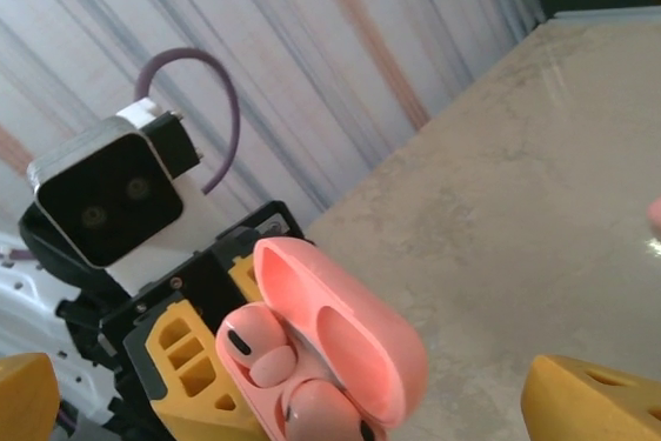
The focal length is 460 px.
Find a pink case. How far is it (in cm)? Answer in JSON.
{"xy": [336, 322], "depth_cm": 10.5}
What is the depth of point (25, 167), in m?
0.663
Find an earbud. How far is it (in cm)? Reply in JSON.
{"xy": [324, 422], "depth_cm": 9.4}
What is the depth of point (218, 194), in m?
0.757
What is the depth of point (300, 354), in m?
0.116
